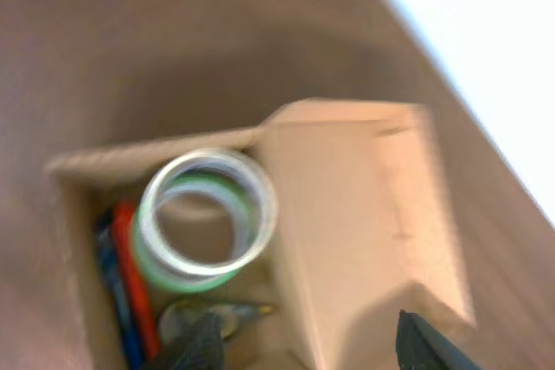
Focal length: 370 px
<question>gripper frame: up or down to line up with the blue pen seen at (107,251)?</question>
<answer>down</answer>
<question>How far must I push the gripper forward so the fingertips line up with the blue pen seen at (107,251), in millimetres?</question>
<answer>169 mm</answer>
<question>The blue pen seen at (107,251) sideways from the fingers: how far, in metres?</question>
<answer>left by 0.163 m</answer>
